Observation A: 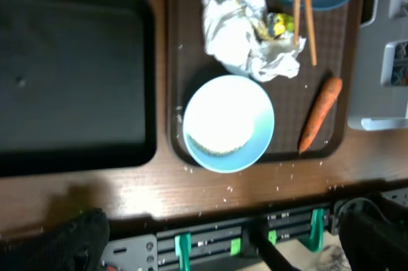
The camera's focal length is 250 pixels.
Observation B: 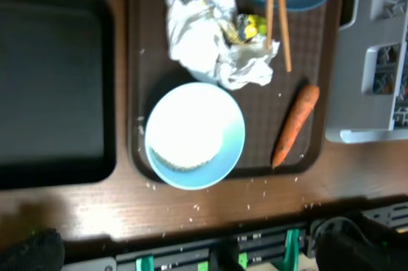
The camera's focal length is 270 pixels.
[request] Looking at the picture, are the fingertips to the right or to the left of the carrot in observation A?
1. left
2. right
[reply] 1
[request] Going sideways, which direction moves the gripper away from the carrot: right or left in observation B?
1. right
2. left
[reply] 2
